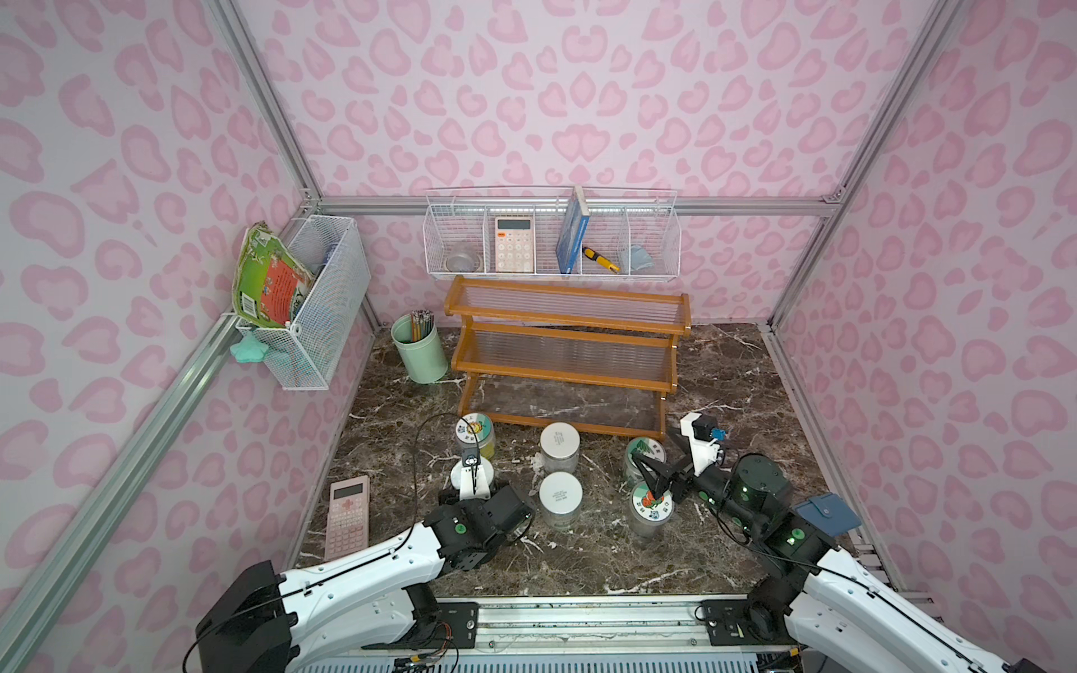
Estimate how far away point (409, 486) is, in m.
0.925
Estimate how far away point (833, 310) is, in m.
1.033
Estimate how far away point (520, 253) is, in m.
0.966
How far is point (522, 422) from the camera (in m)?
1.003
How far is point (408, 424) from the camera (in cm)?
102.8
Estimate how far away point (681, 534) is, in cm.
85.5
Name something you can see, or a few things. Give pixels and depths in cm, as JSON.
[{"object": "sunflower lid seed jar", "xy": [473, 430], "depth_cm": 91.2}, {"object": "tomato lid seed jar", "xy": [650, 515], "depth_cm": 78.9}, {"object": "green leaf lid seed jar", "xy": [648, 446], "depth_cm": 88.2}, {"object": "tall white-lid seed jar", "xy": [560, 442], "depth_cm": 87.8}, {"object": "white remote control", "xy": [347, 515], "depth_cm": 86.7}, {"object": "coloured pencils bundle", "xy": [420, 322], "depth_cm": 100.9}]
